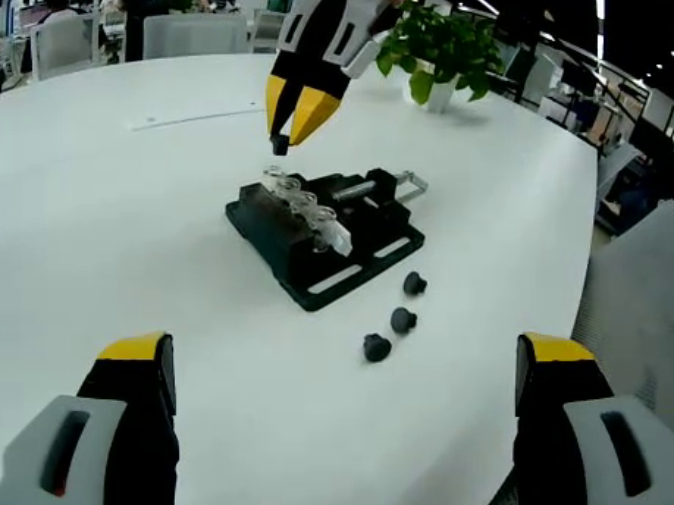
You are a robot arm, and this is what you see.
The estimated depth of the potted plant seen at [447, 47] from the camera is 59.6 cm.
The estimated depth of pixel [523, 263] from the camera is 31.5 cm.
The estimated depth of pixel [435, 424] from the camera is 17.0 cm.
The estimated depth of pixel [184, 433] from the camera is 13.7 cm.
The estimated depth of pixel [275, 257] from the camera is 22.9 cm.
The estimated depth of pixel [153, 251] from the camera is 22.7 cm.
